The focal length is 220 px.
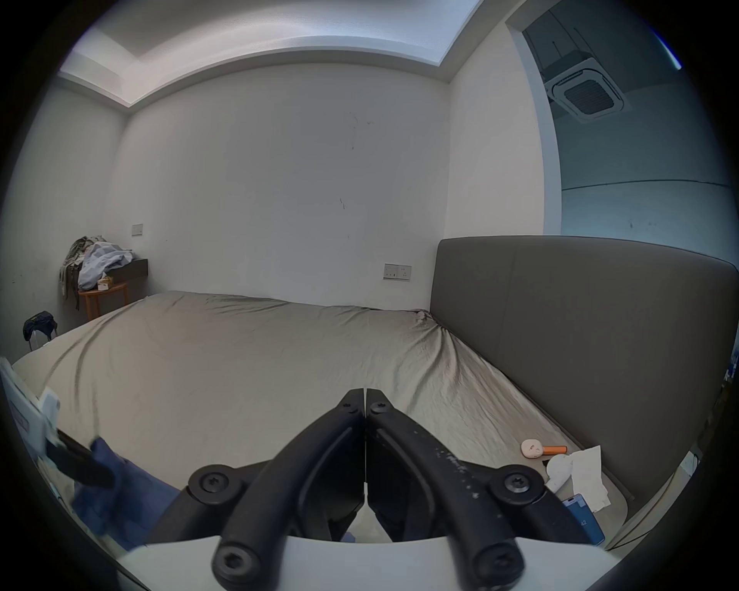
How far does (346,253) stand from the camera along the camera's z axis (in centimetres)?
133.8

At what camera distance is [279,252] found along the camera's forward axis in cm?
128.9

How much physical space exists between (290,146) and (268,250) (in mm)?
707

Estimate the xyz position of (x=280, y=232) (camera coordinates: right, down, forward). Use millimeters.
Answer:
(-564, -400, 1263)

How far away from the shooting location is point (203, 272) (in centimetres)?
124.5

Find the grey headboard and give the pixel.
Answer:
(580, 319)

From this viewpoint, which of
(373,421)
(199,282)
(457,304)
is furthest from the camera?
(199,282)

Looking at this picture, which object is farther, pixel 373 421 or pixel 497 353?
pixel 497 353

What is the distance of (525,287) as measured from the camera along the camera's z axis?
57.9 cm

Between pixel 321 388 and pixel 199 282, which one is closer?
pixel 321 388

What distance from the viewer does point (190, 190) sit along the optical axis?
1.103 m

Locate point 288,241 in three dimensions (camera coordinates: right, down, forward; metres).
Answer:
(-0.507, -0.341, 1.282)

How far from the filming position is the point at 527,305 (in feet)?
1.860

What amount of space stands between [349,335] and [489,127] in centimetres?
125.9

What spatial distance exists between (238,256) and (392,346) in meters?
1.133

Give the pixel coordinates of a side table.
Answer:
(104, 292)

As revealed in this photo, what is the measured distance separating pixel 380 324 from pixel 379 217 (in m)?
0.663

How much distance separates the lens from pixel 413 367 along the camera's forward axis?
714mm

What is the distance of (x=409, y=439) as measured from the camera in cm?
6.4
